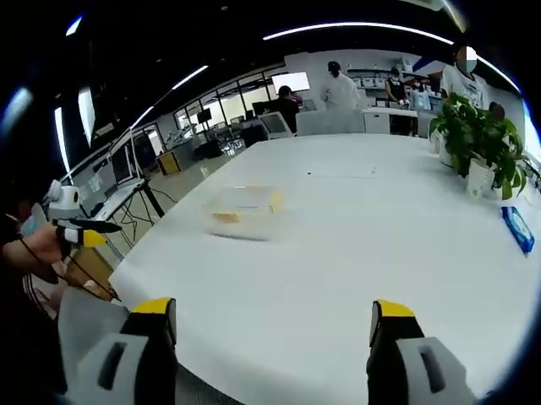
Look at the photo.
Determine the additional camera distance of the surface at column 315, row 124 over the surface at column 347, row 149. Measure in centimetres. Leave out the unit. 32.3
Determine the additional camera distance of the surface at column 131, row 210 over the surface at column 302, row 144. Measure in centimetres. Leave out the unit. 241.2
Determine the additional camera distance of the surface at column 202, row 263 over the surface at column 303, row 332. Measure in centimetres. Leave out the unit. 15.2
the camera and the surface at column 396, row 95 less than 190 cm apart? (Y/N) N
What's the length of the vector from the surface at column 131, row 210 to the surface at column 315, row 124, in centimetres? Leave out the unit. 434.5
